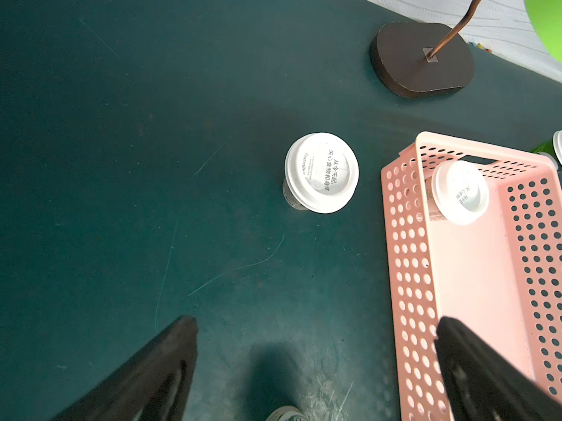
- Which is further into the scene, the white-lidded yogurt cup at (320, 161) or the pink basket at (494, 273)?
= pink basket
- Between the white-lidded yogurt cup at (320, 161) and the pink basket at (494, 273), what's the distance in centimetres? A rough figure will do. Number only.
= 32
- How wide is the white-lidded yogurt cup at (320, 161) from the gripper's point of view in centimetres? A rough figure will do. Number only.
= 7
